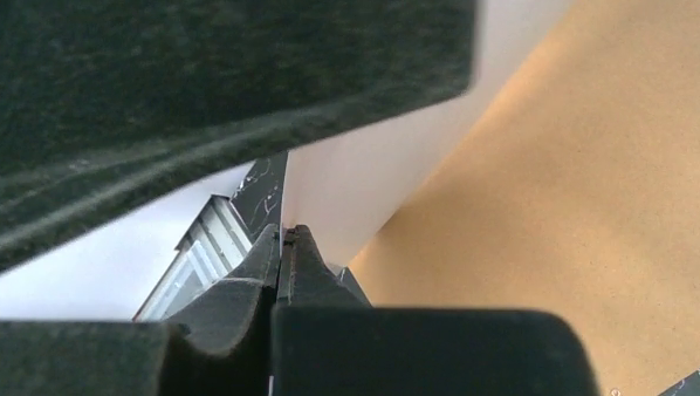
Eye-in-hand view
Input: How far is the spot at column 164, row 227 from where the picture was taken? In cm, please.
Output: 60.8 cm
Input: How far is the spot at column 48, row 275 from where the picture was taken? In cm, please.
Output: 54.9 cm
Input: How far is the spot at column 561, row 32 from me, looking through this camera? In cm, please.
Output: 40.3 cm
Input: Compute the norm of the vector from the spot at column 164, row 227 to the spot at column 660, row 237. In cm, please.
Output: 50.3 cm
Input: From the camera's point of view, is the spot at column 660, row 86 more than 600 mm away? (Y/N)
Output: N
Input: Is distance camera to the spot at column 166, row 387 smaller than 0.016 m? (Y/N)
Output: N
